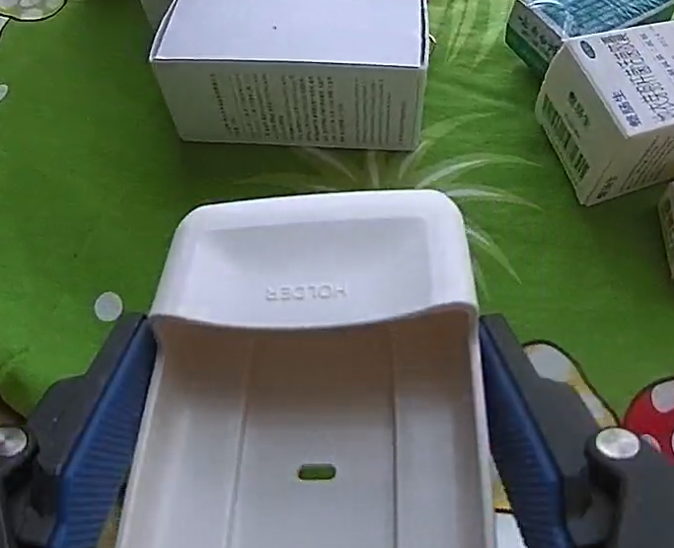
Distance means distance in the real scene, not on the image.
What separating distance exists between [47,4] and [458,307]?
9.47 inches

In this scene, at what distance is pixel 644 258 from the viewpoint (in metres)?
0.182

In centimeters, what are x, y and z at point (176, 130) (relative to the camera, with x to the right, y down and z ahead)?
(-5.8, -5.0, 20.8)

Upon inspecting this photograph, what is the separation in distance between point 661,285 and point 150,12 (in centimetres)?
20.0

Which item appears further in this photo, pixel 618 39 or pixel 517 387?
pixel 618 39

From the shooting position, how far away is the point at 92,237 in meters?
0.191

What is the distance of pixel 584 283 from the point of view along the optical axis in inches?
7.09

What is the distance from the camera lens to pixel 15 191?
0.198 metres

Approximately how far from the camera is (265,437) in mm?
107

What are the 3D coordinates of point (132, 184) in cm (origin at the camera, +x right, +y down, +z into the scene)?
(-7.0, -3.0, 19.9)

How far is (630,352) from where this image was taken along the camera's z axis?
0.170 meters

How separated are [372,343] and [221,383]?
0.029 metres

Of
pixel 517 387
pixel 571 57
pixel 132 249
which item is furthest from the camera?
pixel 132 249

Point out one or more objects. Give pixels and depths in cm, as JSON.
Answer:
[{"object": "large white box", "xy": [295, 79], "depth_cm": 17.2}, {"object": "blue-and-white medicine box", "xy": [651, 109], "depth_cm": 15.8}, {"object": "teal box", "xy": [597, 12], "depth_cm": 18.9}, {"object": "white plastic holder", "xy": [304, 419], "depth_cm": 10.7}]

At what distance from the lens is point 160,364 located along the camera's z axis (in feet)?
0.369

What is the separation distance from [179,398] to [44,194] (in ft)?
0.407

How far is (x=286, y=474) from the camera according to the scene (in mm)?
104

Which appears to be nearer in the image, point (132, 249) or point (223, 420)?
point (223, 420)
